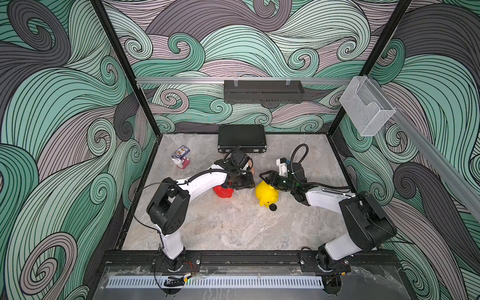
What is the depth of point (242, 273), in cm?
72.9
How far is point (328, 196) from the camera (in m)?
0.575
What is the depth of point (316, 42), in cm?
84.9
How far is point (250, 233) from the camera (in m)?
0.829
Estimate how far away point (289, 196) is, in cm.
94.4
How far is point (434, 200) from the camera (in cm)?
62.5
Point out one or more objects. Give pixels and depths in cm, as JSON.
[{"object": "white pink bunny toy", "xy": [182, 163], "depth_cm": 102.8}, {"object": "black case", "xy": [252, 138], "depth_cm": 114.9}, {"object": "card box", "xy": [180, 152], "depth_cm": 110.8}, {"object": "white cable duct", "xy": [151, 282], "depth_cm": 70.9}, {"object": "clear plastic holder", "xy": [365, 106], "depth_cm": 81.3}]
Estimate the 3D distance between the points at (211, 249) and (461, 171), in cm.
90.0
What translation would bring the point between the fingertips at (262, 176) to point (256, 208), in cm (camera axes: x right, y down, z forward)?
-2.8, 15.6, -0.7
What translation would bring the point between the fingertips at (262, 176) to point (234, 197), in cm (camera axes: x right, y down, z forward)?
-13.9, 11.4, 3.1
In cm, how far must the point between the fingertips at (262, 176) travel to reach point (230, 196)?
18.9
